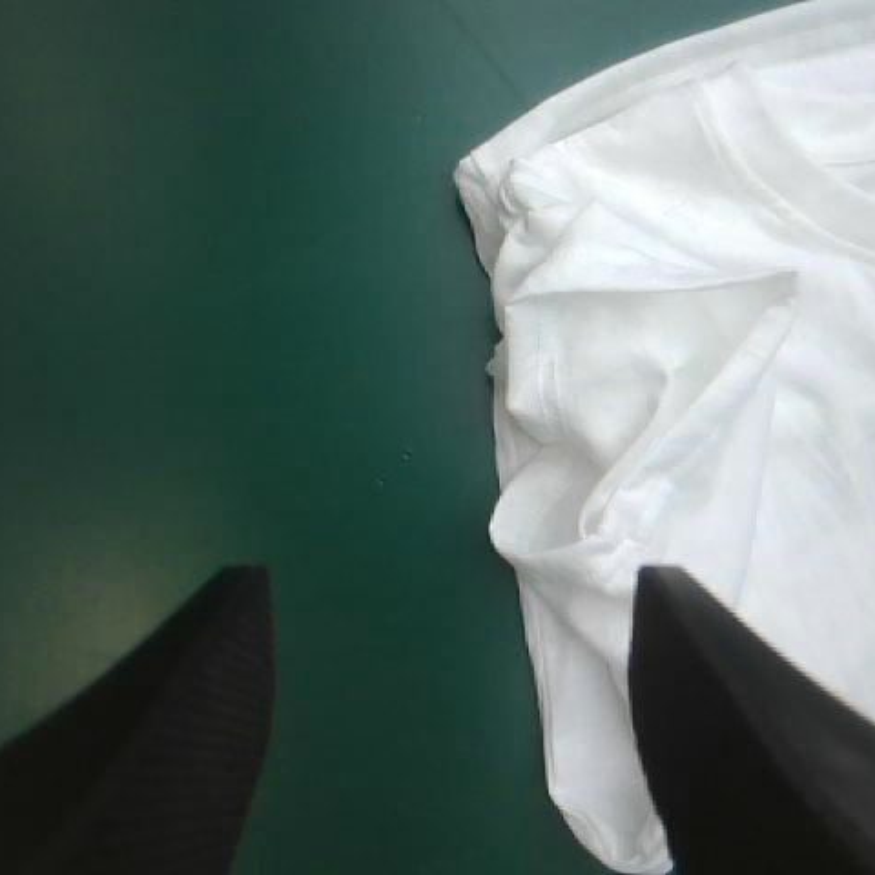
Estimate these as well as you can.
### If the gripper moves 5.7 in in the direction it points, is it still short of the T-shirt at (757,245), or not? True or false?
True

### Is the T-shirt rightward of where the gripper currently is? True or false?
True

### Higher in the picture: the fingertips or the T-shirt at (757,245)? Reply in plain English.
In the picture, the T-shirt at (757,245) appears higher than the fingertips.

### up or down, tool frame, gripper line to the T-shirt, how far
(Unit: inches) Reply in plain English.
Nudge it 0.2 in up.

